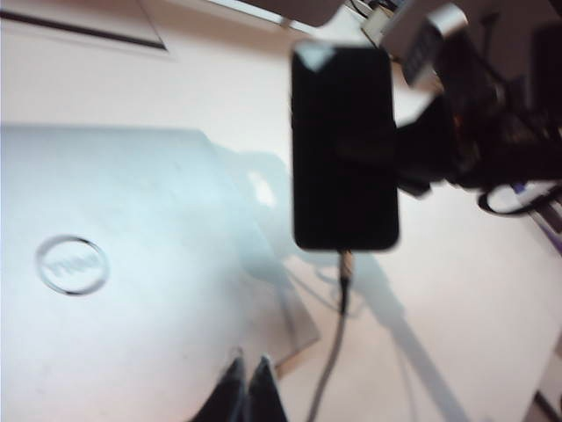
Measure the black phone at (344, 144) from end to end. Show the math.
Actual span: about 16.0 cm
Edge pixels: (343, 47), (346, 249)
Span in the image = sqrt((346 - 343)^2 + (249 - 47)^2) = 202 px
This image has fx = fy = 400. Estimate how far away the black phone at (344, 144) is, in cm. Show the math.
Depth = focal length * actual span / span in the image = 400 * 16.0 / 202 = 31.7 cm
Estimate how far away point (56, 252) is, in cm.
25.1
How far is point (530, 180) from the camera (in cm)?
29.2
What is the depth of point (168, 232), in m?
0.31
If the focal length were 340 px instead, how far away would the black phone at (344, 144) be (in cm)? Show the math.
Depth = focal length * actual span / span in the image = 340 * 16.0 / 202 = 26.9 cm
